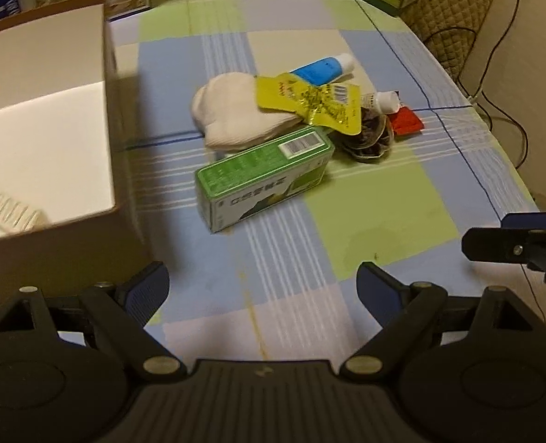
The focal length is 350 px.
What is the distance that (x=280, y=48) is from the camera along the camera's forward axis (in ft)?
1.37

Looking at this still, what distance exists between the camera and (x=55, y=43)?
270 mm

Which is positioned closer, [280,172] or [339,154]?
[280,172]

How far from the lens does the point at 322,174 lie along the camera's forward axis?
0.31 m

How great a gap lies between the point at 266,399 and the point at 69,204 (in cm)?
29.1

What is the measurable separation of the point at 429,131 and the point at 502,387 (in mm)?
403

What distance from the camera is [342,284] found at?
288 millimetres

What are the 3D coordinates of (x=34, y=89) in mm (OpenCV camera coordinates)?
(-276, -145, 307)

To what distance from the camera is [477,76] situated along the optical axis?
0.85 meters

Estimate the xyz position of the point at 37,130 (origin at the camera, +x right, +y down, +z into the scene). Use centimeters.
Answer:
(-25.7, -9.2, 30.3)

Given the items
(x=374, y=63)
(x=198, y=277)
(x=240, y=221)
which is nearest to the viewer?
(x=198, y=277)

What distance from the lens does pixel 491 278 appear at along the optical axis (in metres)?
0.31

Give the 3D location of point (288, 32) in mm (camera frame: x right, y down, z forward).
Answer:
(23, -267, 437)

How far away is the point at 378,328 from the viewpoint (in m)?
0.27

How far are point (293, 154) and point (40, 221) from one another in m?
0.21

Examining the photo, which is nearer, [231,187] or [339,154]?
[231,187]

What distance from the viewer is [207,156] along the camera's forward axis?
0.33 metres

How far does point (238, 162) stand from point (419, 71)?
13.97 inches

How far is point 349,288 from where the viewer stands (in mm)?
287

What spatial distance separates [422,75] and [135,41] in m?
0.41

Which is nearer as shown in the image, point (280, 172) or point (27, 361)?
point (27, 361)

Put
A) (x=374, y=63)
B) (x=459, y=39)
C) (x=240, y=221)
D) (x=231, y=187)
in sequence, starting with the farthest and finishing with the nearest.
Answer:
(x=459, y=39) → (x=374, y=63) → (x=240, y=221) → (x=231, y=187)

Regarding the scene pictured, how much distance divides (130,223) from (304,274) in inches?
5.99
